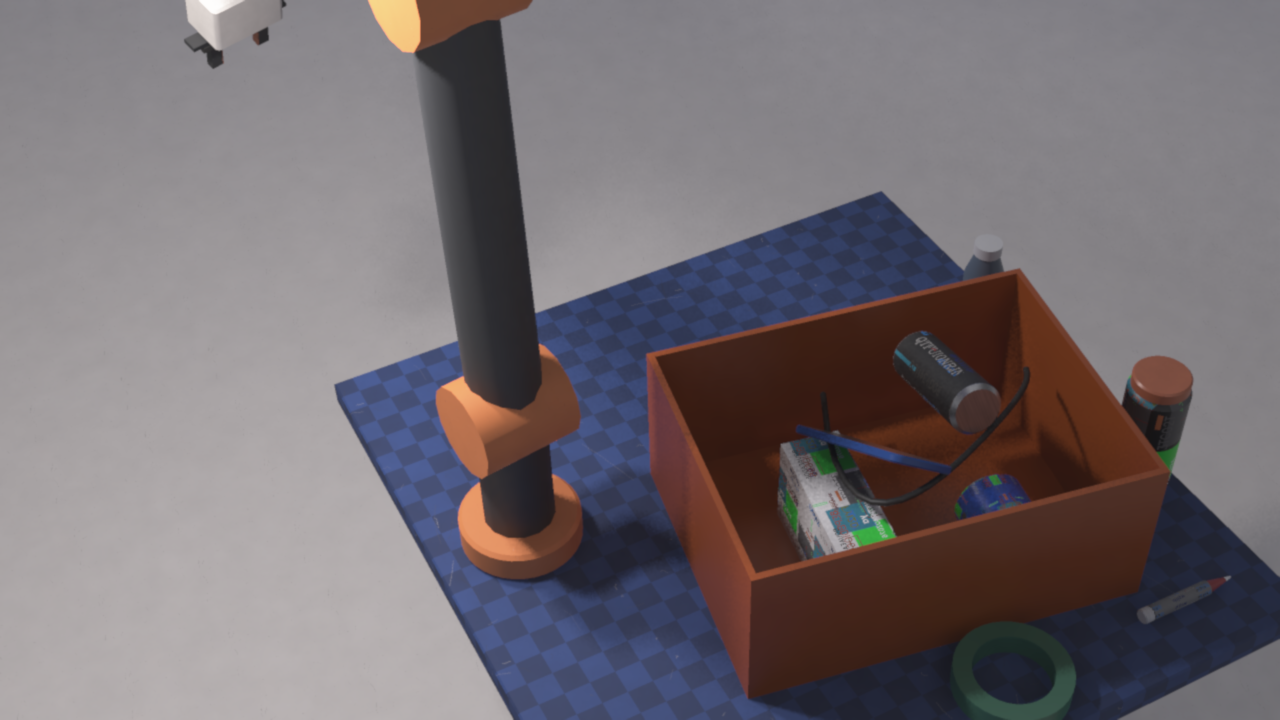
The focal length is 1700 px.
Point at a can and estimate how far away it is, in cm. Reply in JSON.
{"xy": [947, 383], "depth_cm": 160.2}
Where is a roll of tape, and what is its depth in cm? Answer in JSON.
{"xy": [1022, 645], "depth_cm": 158.2}
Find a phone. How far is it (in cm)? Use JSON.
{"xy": [874, 449], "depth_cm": 153.1}
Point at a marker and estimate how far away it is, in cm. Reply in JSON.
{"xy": [1179, 600], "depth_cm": 161.6}
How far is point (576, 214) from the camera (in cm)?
353.5
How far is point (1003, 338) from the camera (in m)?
1.791
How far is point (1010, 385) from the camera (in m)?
1.809
